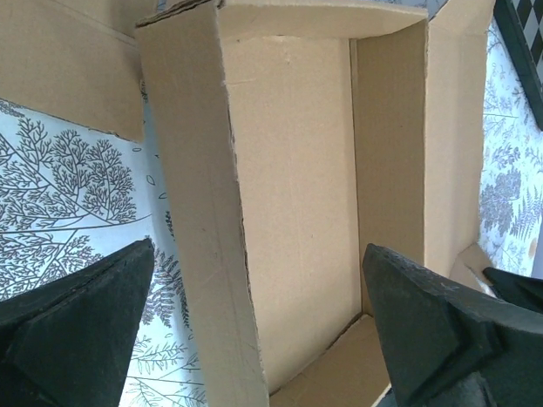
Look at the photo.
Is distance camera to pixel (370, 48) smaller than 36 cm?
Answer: yes
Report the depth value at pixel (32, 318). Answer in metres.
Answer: 0.074 m
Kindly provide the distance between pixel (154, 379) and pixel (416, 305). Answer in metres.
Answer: 0.187 m
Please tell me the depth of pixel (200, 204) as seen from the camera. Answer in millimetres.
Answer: 170 mm
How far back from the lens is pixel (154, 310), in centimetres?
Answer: 22.1 cm
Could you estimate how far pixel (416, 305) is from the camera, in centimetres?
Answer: 10.1 cm
